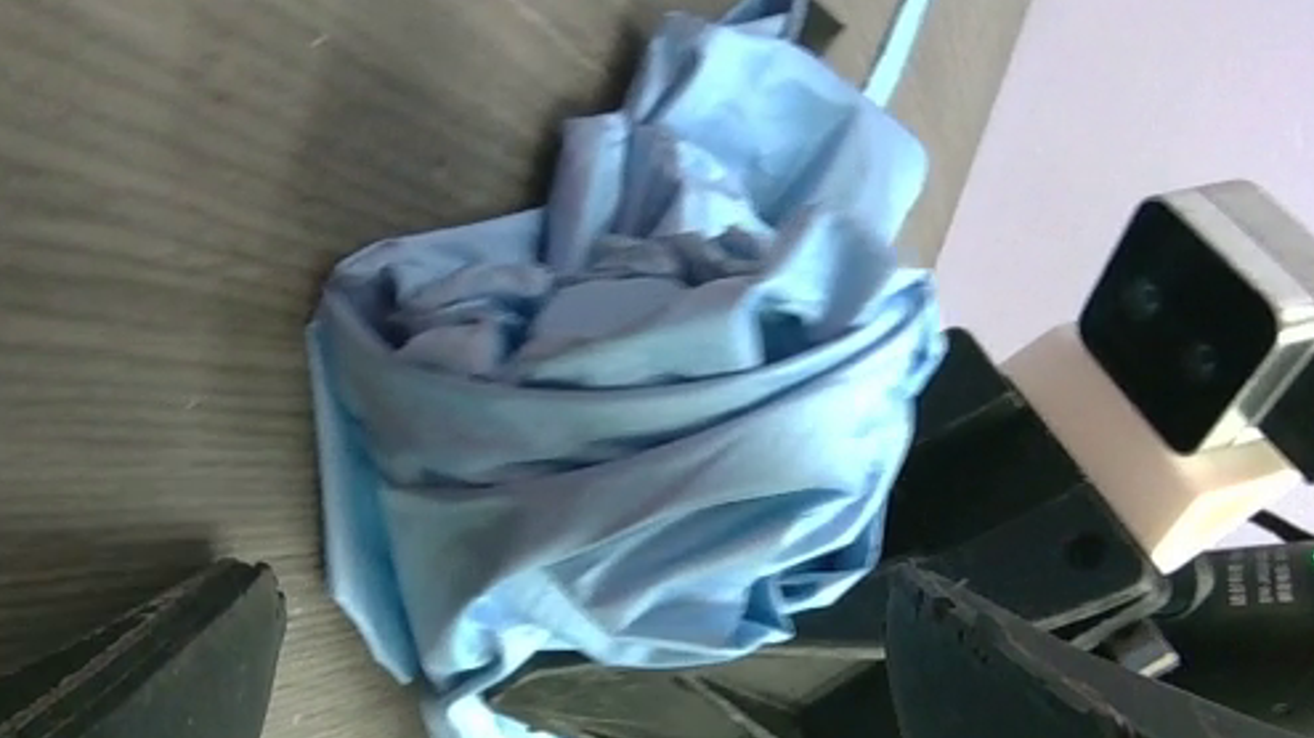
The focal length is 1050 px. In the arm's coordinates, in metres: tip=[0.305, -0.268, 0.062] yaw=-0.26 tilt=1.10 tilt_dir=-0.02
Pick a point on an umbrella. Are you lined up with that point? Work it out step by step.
Umbrella: at (627, 447)
Spot straight below the gripper: (579, 592)
Error right in the image ≈ 0.007 m
Error up in the image ≈ 0.023 m
Image right, in the arm's axes = (cos(yaw), sin(yaw)) = (cos(-0.26), sin(-0.26)) = (0.966, -0.257)
Image up, in the arm's axes = (-sin(yaw), cos(yaw)) = (0.257, 0.966)
Move = error right · image right + error up · image up = 0.007 · (0.966, -0.257) + 0.023 · (0.257, 0.966) = (0.013, 0.020) m
Goal = tip + move = (0.305, -0.268) + (0.013, 0.020) = (0.318, -0.248) m
Distance to move = √(0.013² + 0.020²) = 0.024 m
Lined up (within 0.02 m)? 0.024 ≥ 0.02, so no
